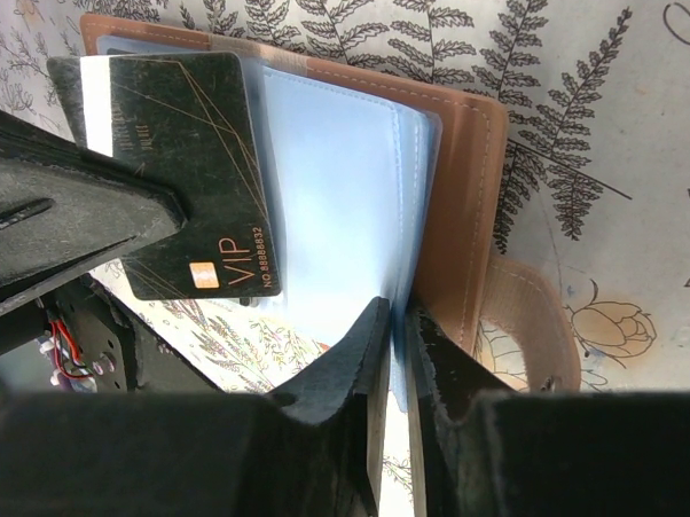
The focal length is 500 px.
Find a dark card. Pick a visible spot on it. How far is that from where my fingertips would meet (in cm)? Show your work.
Where the fingertips would meet: at (397, 308), depth ≈ 14.9 cm
Dark card: at (181, 118), depth ≈ 15.2 cm
Ahead = object depth - fingertip depth = 15.2 - 14.9 = 0.3 cm
Right of the fingertips ≈ -6.6 cm
Down from the fingertips ≈ -5.8 cm
Distance = √(ahead² + right² + down²) = √(0.3² + (-6.6)² + (-5.8)²) = 8.8 cm
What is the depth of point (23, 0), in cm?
21.3
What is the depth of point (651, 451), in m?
0.03
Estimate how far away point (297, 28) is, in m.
0.14
